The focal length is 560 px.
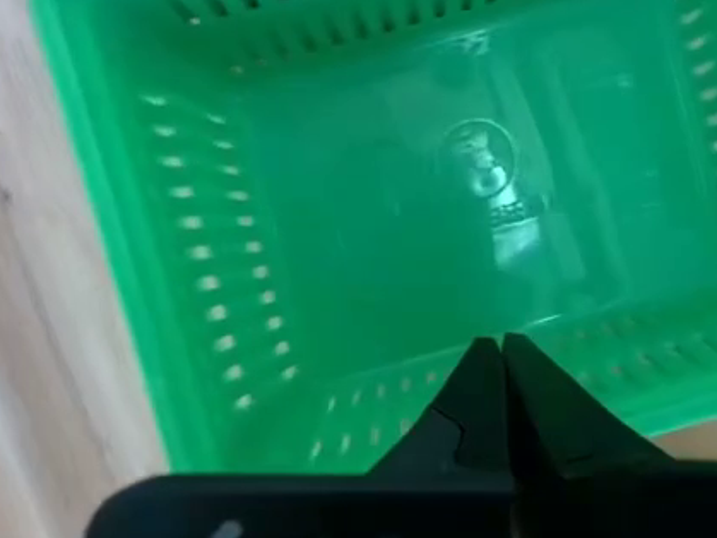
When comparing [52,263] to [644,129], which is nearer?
[644,129]

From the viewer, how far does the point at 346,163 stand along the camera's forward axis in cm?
19.6

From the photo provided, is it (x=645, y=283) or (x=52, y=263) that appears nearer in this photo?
(x=645, y=283)

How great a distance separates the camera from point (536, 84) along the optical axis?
179 mm

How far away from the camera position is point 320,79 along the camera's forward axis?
0.641ft

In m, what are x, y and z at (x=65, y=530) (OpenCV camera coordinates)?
(-0.019, 0.017, 0.039)

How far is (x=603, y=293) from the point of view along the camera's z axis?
6.98 inches

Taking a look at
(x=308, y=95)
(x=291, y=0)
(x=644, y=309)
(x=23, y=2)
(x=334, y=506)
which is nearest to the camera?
(x=334, y=506)

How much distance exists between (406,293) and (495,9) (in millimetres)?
99

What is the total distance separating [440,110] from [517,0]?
0.04m

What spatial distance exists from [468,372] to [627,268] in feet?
0.39

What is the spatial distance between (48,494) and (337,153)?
18.3 centimetres

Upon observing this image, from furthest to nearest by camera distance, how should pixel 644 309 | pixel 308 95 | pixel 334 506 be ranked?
pixel 308 95
pixel 644 309
pixel 334 506

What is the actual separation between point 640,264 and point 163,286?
145 millimetres

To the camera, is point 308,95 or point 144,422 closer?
point 308,95

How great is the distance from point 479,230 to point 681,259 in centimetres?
6.9

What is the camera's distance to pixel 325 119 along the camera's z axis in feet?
0.64

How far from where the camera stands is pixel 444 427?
6.7 cm

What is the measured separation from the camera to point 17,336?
242mm

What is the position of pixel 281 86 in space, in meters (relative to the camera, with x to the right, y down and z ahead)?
(-0.026, -0.063, 0.196)

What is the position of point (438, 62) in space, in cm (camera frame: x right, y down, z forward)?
(2.8, -7.0, 18.4)

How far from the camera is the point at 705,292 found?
0.552ft

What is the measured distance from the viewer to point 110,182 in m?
0.12
